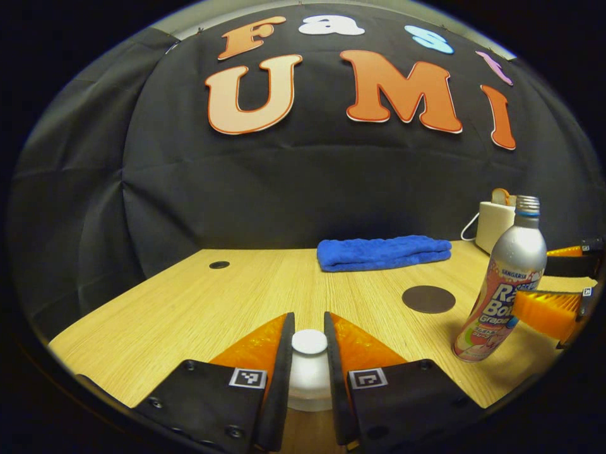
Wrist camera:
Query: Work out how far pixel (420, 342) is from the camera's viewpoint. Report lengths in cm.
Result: 17.6 cm
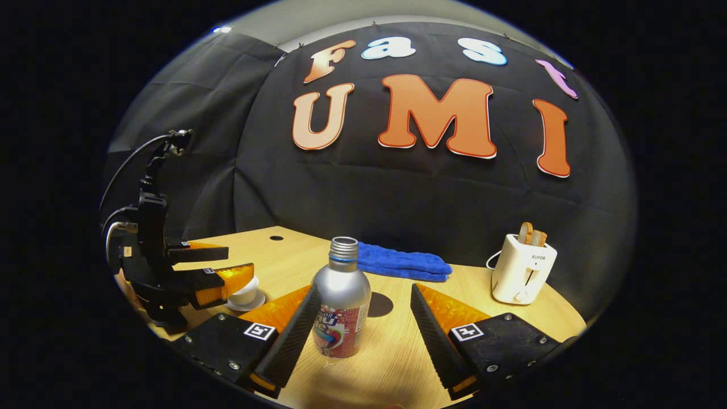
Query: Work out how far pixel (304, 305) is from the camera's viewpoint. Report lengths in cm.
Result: 10.6 cm
